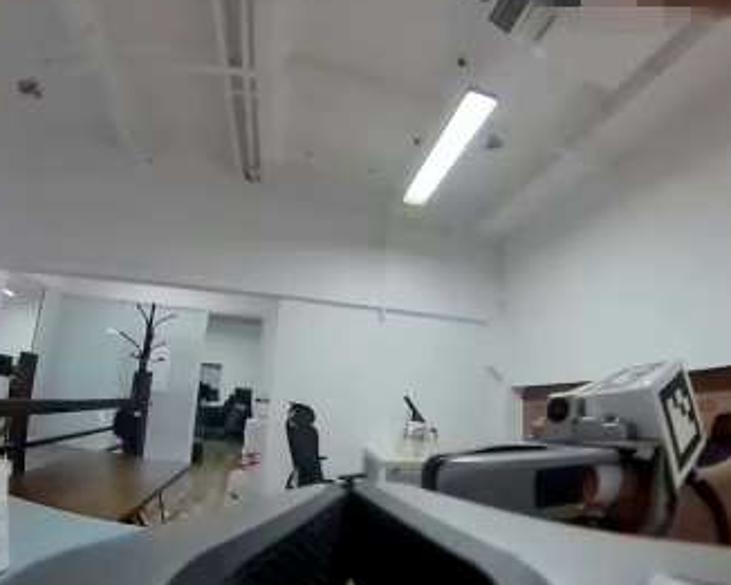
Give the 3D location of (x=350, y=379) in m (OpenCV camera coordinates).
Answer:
(-0.136, 0.853, 3.212)

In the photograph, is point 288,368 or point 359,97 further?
point 288,368

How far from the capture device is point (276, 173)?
3423 mm

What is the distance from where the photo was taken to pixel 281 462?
2.886 meters

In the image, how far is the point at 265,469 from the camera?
111.82 inches

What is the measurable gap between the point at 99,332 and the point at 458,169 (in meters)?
5.237

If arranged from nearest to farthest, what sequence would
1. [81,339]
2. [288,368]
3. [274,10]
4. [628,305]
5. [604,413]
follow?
[604,413], [274,10], [628,305], [288,368], [81,339]

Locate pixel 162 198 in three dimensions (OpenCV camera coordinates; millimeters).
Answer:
(-2107, -1024, 3144)

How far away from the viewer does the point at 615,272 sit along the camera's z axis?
237.7 cm

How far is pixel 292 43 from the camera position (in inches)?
80.66

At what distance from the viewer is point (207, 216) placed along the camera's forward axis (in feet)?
10.553

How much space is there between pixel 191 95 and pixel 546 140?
3.002 meters

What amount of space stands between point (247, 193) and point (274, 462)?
274.6 cm

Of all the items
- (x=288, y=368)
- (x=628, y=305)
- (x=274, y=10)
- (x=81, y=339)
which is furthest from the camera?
(x=81, y=339)

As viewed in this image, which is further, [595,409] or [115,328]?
[115,328]

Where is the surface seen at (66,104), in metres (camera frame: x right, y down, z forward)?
(-2.873, -1.928, 2.379)

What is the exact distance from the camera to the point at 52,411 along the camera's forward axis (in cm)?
134.9

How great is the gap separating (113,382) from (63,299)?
156.4 cm

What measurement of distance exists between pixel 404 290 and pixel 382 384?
1.007 meters

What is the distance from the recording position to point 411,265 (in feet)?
11.942

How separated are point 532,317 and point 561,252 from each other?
2.357 ft

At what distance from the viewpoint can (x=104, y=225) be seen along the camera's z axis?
292.5cm

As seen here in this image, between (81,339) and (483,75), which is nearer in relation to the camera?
(483,75)
